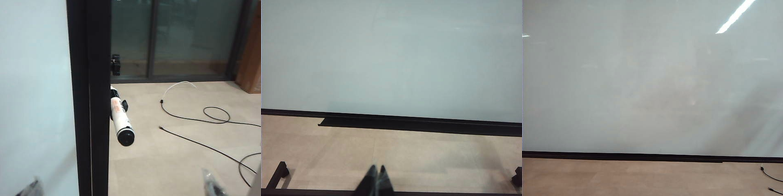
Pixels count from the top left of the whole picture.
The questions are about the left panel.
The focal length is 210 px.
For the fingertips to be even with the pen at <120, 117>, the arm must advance 4.1 in.
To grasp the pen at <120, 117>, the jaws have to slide left.
